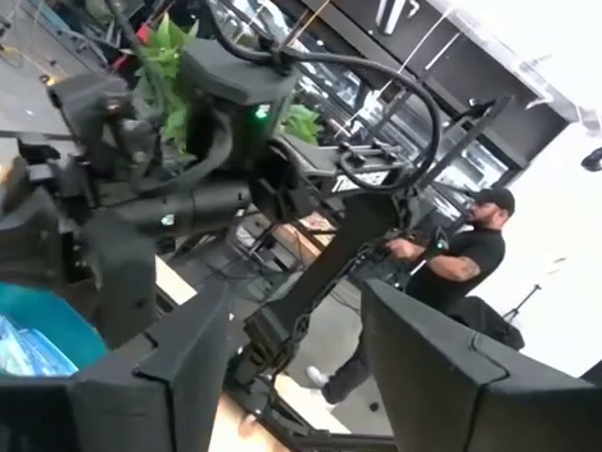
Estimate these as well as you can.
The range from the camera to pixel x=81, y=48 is 4.8 metres.
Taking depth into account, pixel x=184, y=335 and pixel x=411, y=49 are 4.8 metres apart.
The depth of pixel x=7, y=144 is 2.3 metres.
